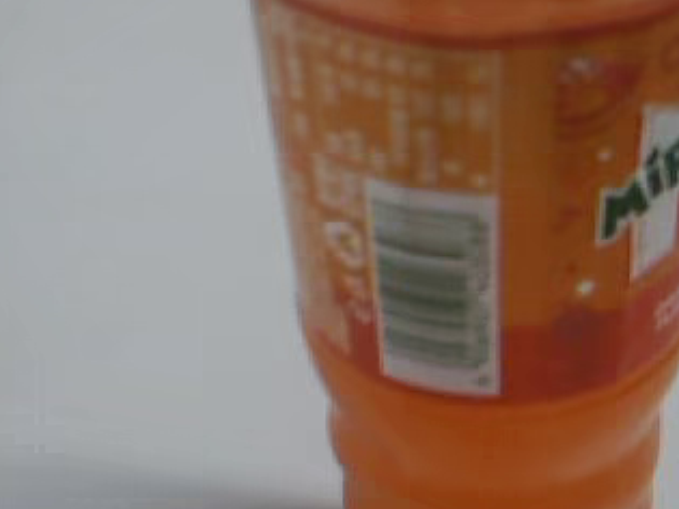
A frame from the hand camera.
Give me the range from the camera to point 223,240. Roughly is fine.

34 centimeters

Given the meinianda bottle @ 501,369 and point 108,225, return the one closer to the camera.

the meinianda bottle @ 501,369

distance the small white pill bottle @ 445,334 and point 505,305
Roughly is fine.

not in the image

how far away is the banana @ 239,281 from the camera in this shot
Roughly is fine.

not in the image

